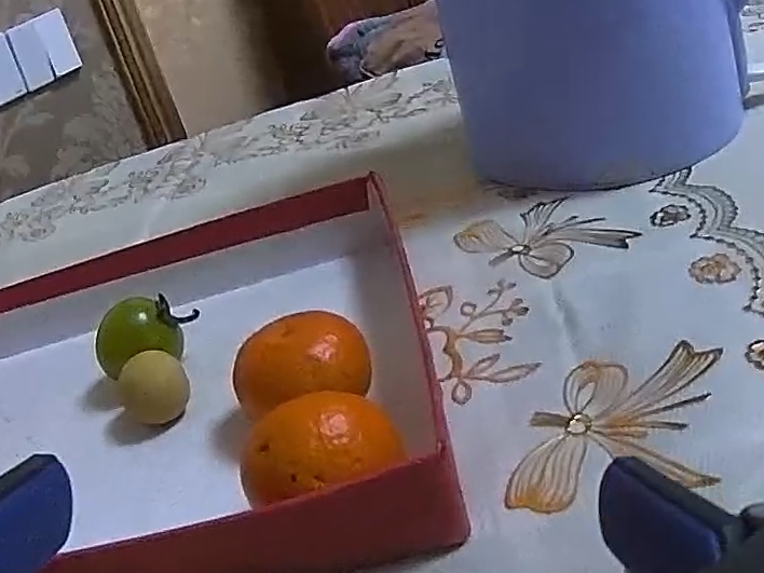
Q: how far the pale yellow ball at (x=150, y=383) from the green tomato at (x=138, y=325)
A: 1.3 inches
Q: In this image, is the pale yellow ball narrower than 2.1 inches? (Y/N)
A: Y
